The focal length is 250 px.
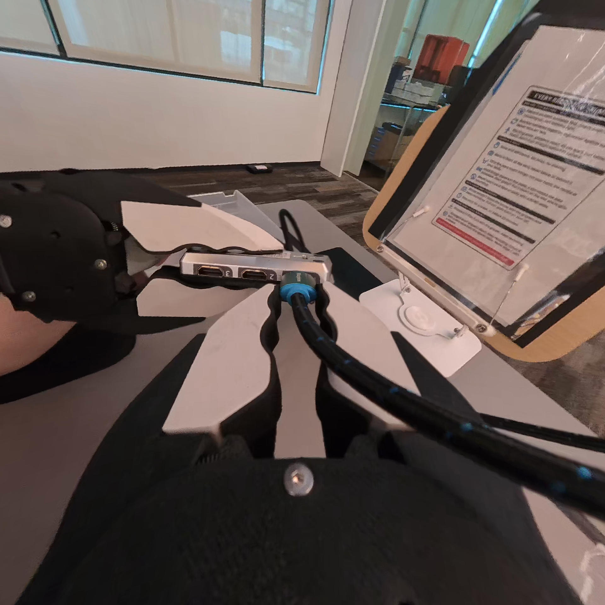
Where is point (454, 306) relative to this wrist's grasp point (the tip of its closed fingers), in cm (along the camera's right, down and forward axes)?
(21.5, 1.3, 21.1)

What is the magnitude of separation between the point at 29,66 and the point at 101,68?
408 millimetres

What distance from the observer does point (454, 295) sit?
1.215 feet

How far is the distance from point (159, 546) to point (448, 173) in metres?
0.468

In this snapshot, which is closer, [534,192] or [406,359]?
[406,359]

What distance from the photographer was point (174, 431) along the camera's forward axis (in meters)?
0.063

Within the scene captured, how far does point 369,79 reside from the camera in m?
2.818

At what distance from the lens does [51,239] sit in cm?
13.2

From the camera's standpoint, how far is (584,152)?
27.7 cm

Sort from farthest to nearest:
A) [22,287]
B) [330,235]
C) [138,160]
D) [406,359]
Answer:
[138,160]
[330,235]
[22,287]
[406,359]

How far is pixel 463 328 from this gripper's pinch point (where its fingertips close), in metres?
0.423

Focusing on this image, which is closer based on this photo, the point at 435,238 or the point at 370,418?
the point at 370,418

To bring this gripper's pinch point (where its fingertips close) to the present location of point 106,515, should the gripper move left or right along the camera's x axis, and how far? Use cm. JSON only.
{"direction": "left", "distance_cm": 3.6}

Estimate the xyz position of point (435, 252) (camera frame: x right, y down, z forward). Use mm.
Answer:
(204, -76, 387)

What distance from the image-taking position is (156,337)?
15.83 inches

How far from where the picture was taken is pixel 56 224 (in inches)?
5.13

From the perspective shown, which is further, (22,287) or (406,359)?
(22,287)

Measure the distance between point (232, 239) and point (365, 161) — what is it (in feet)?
14.496

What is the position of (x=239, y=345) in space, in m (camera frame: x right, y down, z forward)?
(-0.022, 0.015, 0.089)

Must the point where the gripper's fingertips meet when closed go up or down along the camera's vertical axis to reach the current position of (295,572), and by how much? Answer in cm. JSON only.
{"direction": "down", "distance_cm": 4.9}

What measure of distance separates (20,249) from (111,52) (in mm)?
2816

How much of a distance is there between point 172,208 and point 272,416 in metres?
0.126

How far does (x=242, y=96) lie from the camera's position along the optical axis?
248.3cm

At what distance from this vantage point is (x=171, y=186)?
2.332 metres

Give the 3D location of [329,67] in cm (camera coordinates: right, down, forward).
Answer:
(29.7, -255.8, 276.4)

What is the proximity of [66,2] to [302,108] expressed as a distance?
1.984 metres

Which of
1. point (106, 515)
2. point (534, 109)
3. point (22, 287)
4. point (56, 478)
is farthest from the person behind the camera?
point (534, 109)
